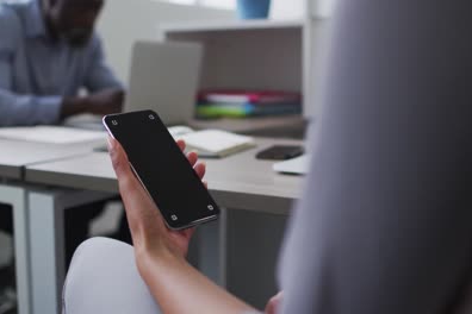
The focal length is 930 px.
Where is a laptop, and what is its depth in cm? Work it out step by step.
Position in the image: (159, 82)
Edge pixels: (80, 127), (202, 54)
Size in the image = √((202 - 80)² + (127 - 54)²) = 142 px
True size ≈ 30.1 cm
Distance = focal length × true size / size in the image = 930 × 30.1 / 142 = 197.1 cm
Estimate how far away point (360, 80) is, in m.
0.900
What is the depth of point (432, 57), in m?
0.894
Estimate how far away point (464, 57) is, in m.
0.892
